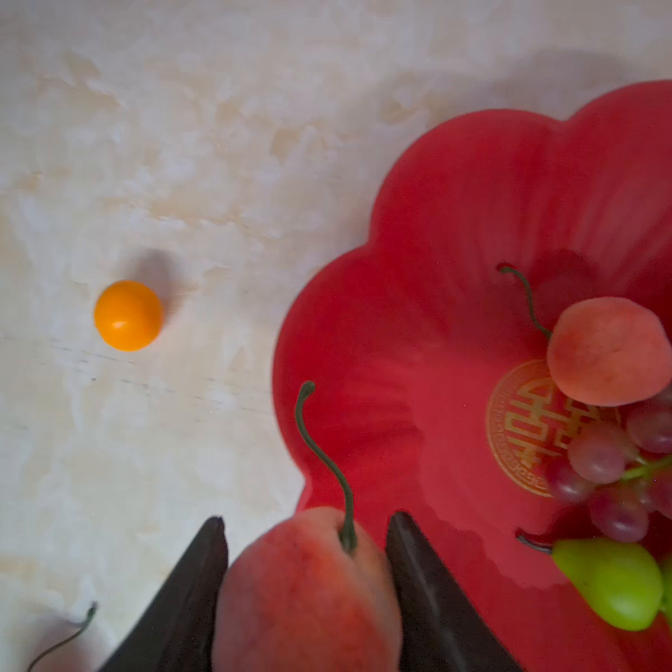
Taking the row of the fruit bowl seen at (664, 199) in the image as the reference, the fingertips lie below it.
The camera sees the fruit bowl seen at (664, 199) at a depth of 0.154 m.
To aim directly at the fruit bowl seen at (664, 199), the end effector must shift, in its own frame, up.
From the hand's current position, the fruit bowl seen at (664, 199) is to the right.
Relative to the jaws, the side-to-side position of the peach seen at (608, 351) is 0.119 m right.
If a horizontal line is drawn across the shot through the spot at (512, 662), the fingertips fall above it.
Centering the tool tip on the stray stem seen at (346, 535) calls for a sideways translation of 0.010 m right.
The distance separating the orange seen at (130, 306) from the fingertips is 0.132 m.
